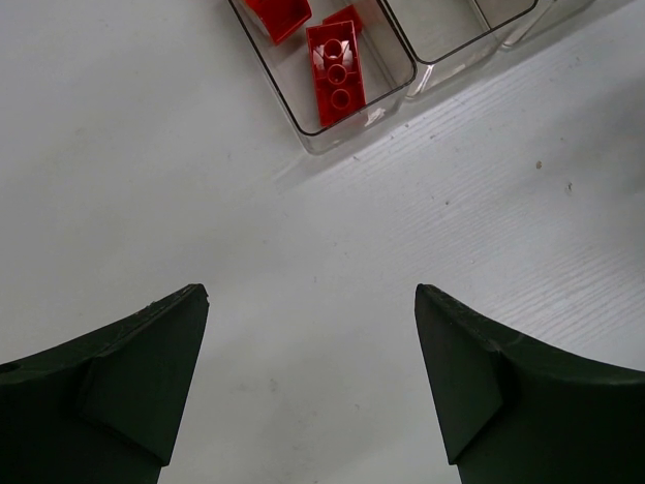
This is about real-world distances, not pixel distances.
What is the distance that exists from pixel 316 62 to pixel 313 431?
0.863 feet

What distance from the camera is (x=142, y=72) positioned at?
301 mm

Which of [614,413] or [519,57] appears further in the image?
[519,57]

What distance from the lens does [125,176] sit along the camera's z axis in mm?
302

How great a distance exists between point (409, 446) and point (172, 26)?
357 mm

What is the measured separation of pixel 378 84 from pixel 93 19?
0.716ft

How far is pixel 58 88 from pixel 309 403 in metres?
0.302

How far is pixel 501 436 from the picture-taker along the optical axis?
0.252ft

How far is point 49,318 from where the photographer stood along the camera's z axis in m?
0.306

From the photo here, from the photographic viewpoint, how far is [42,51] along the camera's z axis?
0.996ft

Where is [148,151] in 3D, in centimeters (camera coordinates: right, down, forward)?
(-13.0, -6.7, 30.1)

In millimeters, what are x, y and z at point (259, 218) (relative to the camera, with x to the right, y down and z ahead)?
(-46, -17, 298)

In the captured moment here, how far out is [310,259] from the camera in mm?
297

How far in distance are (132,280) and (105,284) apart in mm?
21

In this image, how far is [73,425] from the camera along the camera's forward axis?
0.072m

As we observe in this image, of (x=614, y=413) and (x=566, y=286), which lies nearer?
(x=614, y=413)

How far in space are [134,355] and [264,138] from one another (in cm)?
22.7

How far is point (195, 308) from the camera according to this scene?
0.139 metres

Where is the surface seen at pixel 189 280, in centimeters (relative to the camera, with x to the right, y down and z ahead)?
(-9.9, 2.9, 30.1)

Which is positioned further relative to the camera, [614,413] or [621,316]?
[621,316]

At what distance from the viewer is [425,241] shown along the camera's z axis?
0.293 m
